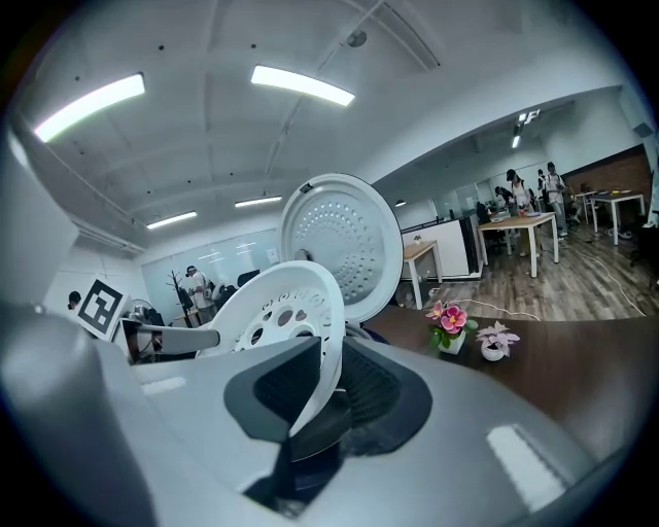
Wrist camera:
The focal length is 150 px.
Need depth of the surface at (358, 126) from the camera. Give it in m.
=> ~2.549 m
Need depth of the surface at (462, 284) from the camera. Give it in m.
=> ~1.934 m
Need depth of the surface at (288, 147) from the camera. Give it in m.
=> ~3.030 m
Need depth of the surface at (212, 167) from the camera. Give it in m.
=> ~2.685 m
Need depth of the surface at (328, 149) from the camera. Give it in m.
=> ~3.410 m
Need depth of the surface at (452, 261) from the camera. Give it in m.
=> ~2.110 m
